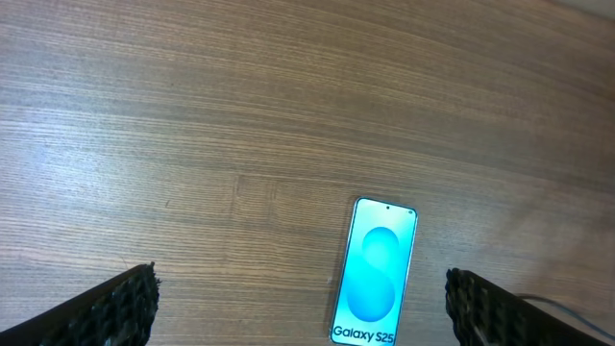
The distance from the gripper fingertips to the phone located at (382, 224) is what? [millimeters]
That's about 240 millimeters.
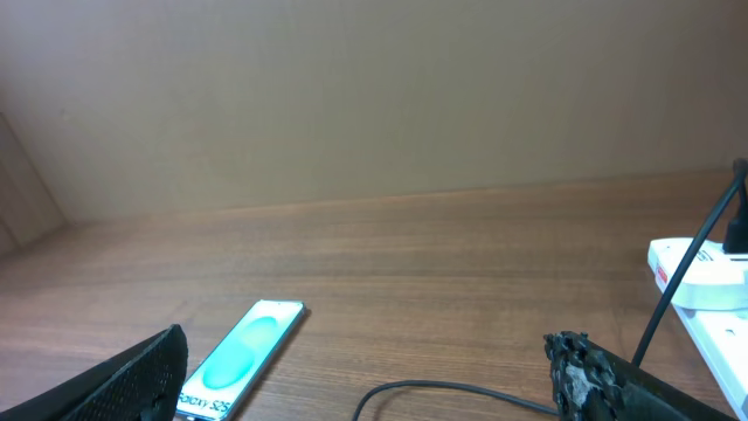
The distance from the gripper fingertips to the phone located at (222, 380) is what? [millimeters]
That's about 304 millimeters.
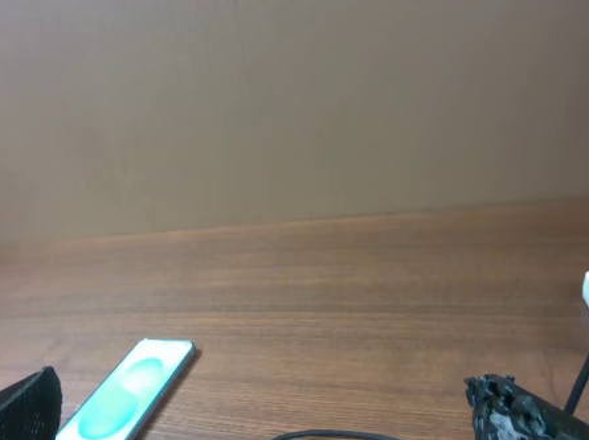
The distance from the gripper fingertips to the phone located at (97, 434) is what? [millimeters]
That's about 305 millimeters.
